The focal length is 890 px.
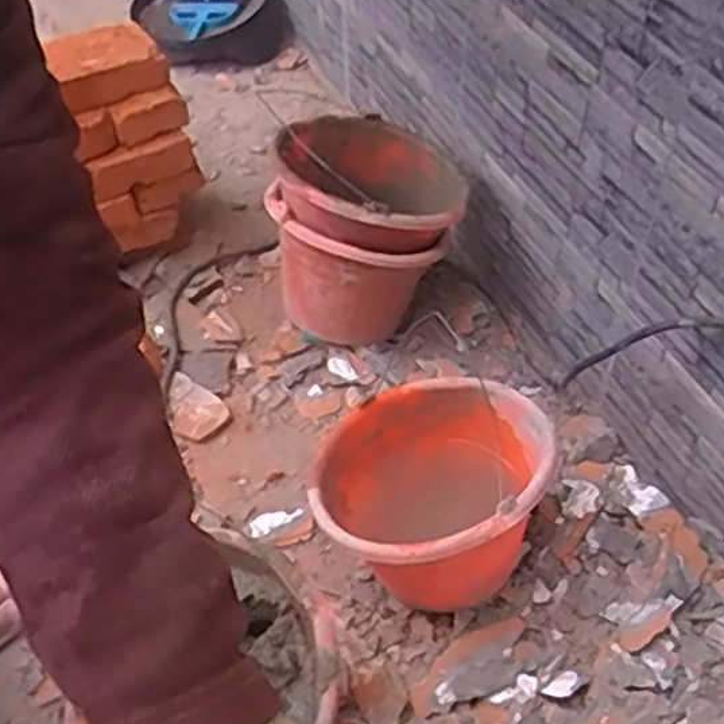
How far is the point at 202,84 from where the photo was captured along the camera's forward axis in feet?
5.62

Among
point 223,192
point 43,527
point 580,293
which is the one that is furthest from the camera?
point 223,192

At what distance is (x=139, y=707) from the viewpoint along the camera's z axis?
0.28m

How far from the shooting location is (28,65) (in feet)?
0.96

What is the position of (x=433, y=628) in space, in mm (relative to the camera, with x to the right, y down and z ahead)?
(77, 287, 944)

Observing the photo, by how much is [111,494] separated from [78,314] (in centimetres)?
6.0

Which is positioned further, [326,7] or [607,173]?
[326,7]

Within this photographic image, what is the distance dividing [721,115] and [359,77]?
2.928ft

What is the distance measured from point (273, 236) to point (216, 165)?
0.20 m

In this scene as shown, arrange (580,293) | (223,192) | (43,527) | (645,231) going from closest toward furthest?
(43,527), (645,231), (580,293), (223,192)

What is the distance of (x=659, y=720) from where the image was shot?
0.83 meters

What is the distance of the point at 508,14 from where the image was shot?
104.0cm

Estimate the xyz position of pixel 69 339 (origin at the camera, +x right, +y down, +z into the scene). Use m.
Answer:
(-0.095, -0.007, 0.298)

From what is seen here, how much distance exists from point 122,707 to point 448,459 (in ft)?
2.26

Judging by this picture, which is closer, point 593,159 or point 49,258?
point 49,258

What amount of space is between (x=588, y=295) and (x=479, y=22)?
364 mm

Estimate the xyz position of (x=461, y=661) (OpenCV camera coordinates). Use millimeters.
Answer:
(103, 309, 901)

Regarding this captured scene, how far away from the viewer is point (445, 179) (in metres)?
1.14

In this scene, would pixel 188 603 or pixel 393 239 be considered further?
pixel 393 239

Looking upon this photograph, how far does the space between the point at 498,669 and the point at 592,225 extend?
499 millimetres

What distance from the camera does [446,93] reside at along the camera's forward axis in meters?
1.26

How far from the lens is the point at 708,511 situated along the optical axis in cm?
95.2

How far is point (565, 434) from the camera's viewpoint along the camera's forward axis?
1093 millimetres
